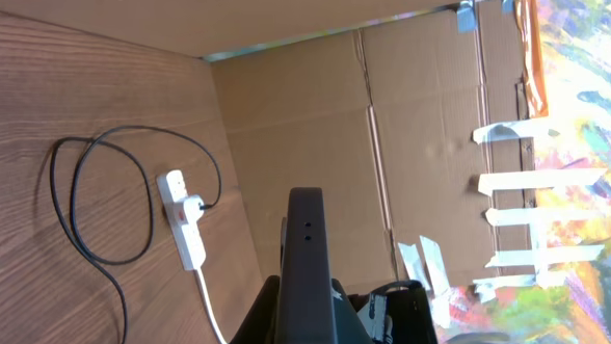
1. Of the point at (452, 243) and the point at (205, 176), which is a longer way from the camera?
The more distant is the point at (452, 243).
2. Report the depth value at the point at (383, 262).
I'd say 1051mm.
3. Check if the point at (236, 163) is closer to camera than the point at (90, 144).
Nope
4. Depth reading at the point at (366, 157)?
Approximately 990mm.
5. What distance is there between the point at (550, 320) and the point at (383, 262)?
About 551mm, straight-line.
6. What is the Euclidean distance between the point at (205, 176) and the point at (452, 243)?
Roughly 746mm.
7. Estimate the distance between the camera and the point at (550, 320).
Depth: 1035mm.
